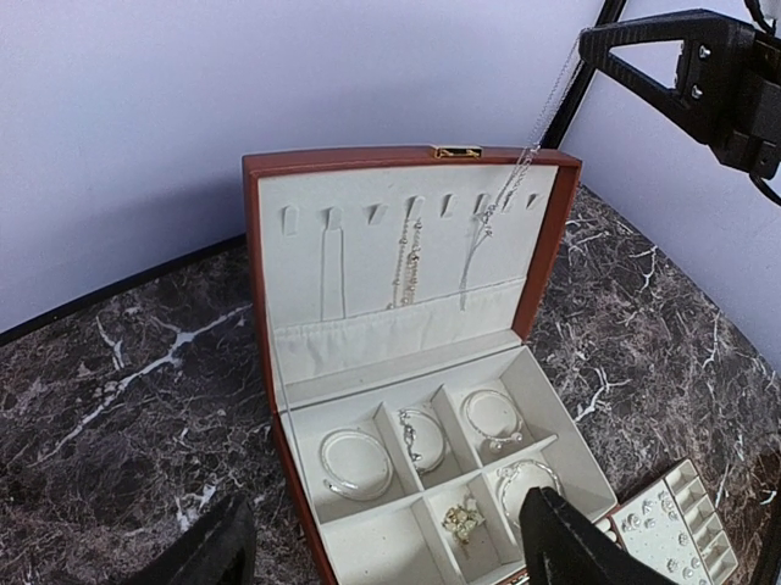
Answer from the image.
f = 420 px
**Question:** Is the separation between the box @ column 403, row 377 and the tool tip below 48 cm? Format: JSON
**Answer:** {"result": true}

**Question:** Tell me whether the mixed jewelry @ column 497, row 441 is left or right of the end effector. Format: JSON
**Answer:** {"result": "right"}

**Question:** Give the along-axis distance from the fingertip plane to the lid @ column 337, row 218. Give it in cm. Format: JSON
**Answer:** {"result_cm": 16.8}

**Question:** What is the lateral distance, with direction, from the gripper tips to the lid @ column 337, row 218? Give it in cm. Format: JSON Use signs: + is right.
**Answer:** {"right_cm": -2.8}

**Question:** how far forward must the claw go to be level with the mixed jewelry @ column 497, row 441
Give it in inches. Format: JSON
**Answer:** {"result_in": 7.9}

